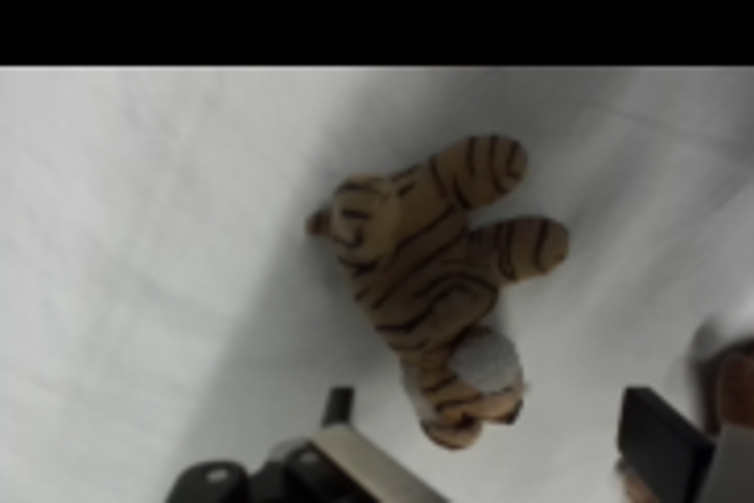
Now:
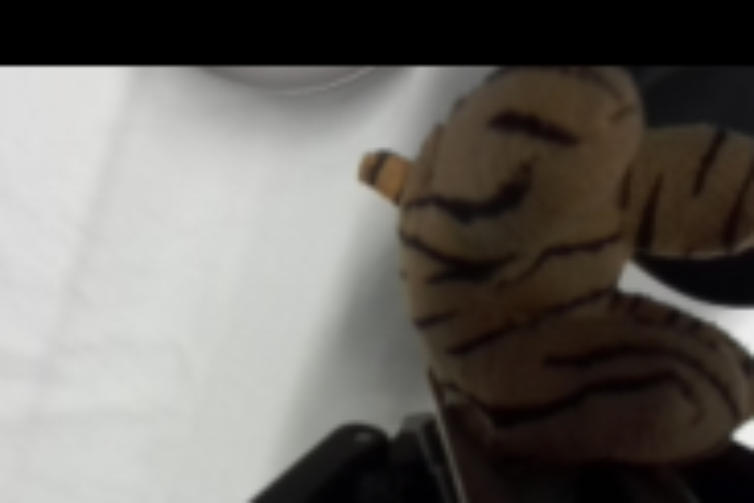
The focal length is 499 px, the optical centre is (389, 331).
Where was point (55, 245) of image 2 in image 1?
[272, 177]
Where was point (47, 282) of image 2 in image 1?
[255, 223]
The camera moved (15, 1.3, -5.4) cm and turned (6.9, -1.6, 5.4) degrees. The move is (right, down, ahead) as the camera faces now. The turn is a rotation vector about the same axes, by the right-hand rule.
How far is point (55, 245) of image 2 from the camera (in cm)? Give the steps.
Same point in image 1: (272, 177)
Lens distortion: small
With the camera's turn undone = (272, 177) rotated by (-6.9, 1.6, -5.4) degrees = (279, 252)
Parallax in x = 279 − 55 = 224 px
Pixels from centre = 279 − 389 = -110 px
Depth = (focal length × move right − pixels from centre × move ahead) ÷ parallax = (499 × 15 − (-110) × (-5.4)) ÷ 224 = (7485 − 594) ÷ 224 = 6891 ÷ 224 = 30.8 cm
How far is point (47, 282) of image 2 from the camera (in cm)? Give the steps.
Same point in image 1: (255, 223)
Lens distortion: small
With the camera's turn undone = (255, 223) rotated by (-6.9, 1.6, -5.4) degrees = (265, 297)
Parallax in x = 265 − 47 = 218 px
Pixels from centre = 265 − 389 = -124 px
Depth = (focal length × move right − pixels from centre × move ahead) ÷ parallax = (499 × 15 − (-124) × (-5.4)) ÷ 218 = (7485 − 669.6) ÷ 218 = 6815.4 ÷ 218 = 31.3 cm
